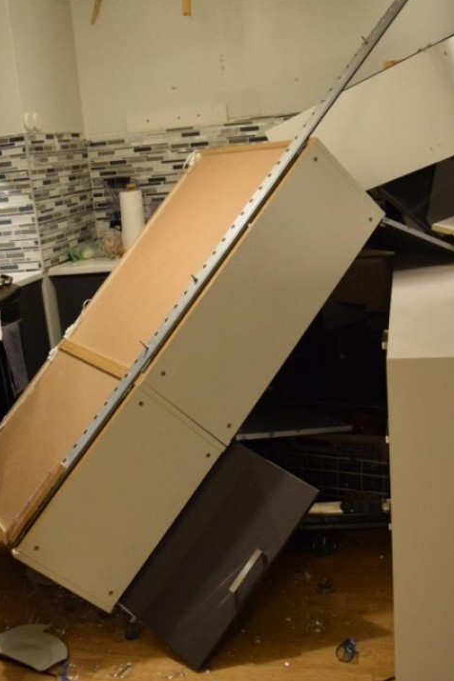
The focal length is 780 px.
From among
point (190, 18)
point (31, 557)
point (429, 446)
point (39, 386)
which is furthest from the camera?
point (190, 18)

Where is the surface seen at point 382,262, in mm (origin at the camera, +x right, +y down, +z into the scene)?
(566, -284, 2892)

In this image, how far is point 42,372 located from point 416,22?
2486 mm

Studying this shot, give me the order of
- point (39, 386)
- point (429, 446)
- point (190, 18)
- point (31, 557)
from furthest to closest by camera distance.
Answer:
point (190, 18) > point (39, 386) > point (31, 557) > point (429, 446)

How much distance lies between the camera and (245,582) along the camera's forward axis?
2196 millimetres

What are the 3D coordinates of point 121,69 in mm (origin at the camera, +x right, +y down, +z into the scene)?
(-543, -1396, 4030)

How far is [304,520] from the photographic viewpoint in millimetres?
2570

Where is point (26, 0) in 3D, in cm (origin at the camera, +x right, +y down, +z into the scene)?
(-92, -155, 356)

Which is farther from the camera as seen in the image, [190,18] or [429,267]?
[190,18]

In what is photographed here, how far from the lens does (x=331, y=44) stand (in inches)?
151

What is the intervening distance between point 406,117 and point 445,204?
55 centimetres

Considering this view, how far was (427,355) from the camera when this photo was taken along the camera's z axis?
1711mm

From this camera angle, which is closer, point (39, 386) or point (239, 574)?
point (239, 574)

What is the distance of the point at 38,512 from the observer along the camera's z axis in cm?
212

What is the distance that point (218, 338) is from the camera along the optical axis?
215 cm

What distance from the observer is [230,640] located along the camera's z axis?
2.30m

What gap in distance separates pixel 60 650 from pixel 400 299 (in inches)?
56.8

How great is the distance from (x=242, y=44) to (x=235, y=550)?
8.70 feet

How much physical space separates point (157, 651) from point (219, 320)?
1006 millimetres

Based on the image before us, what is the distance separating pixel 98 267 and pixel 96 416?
1.69m

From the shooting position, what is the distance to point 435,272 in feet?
8.69

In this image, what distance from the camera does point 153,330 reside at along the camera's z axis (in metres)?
2.31

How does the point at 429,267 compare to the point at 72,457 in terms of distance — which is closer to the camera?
the point at 72,457
